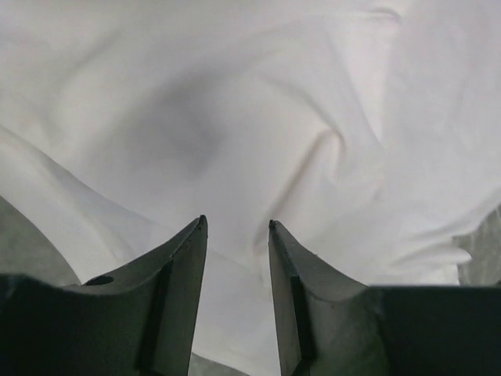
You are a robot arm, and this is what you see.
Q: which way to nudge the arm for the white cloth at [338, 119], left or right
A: right
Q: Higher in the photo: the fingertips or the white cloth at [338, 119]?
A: the white cloth at [338, 119]
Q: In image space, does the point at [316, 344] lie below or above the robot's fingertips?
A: below
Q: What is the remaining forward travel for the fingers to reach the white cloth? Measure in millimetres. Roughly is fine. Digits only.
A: 115
